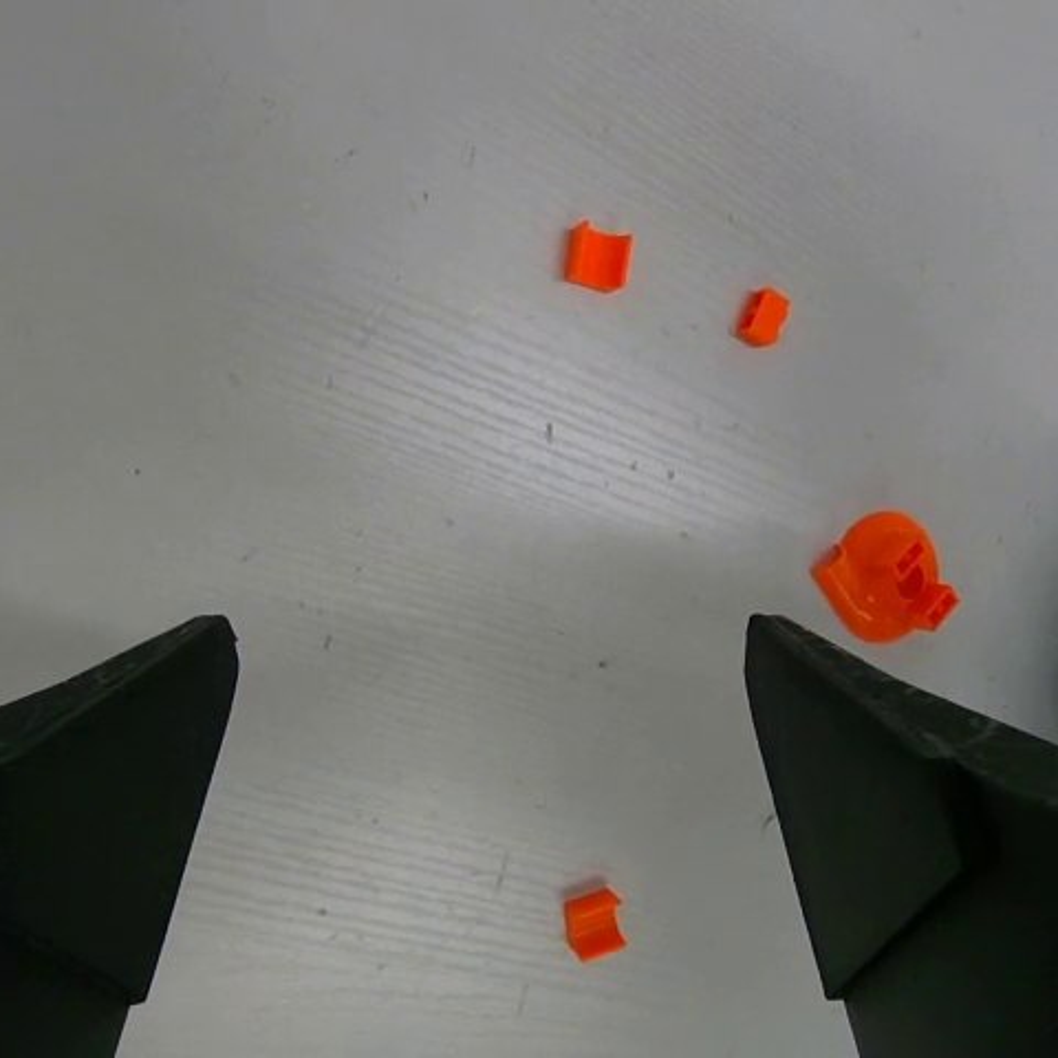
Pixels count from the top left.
- After rotating the image 180 degrees, would the smaller orange brick at [768, 307] be shown higher than the small orange lego at [876, 574]?
= no
- To crop the small orange lego at [876, 574] out of the photo while keeping the smaller orange brick at [768, 307], which edge should you trim from: bottom or top?
= bottom
